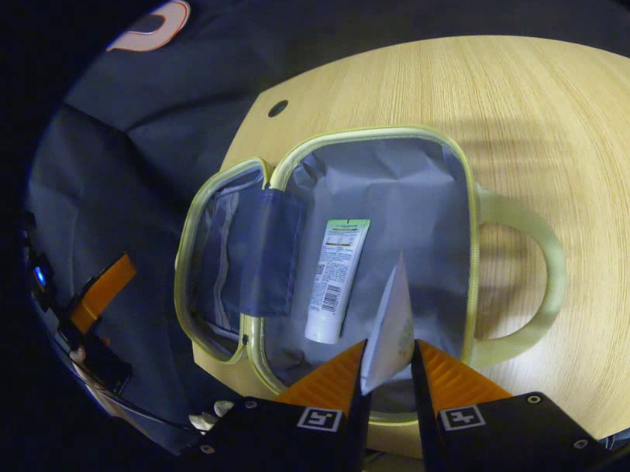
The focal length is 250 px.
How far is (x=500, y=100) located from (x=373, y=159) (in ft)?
0.63

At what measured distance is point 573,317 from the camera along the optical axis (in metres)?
0.12

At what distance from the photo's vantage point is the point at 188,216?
14.03 inches

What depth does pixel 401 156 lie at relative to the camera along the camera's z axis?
22.4cm

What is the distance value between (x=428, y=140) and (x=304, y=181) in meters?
0.15

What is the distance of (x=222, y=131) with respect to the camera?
56.4 centimetres

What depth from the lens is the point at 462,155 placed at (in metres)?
0.15

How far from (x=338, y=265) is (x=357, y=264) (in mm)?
20

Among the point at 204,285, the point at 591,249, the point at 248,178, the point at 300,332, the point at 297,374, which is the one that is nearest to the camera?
the point at 591,249

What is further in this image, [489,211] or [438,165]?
[438,165]

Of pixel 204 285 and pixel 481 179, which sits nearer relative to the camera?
pixel 481 179

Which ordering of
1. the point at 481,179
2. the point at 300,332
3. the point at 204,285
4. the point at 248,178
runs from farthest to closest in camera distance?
the point at 204,285
the point at 248,178
the point at 300,332
the point at 481,179

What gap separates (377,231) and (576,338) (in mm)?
240

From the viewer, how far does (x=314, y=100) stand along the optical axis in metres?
0.40

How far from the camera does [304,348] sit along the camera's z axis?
0.26m

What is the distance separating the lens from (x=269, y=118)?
468mm

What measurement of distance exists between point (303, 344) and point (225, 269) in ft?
0.53

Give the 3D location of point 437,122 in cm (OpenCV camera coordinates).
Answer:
(13.7, -15.9, 24.7)

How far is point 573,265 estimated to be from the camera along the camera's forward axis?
12.9 cm

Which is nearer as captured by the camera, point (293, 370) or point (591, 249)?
point (591, 249)

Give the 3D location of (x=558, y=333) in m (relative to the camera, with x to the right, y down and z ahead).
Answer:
(0.202, 0.102, 0.123)

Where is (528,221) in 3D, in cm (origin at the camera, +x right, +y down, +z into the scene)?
(14.7, -1.3, 12.8)

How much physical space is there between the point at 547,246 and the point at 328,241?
0.697 feet
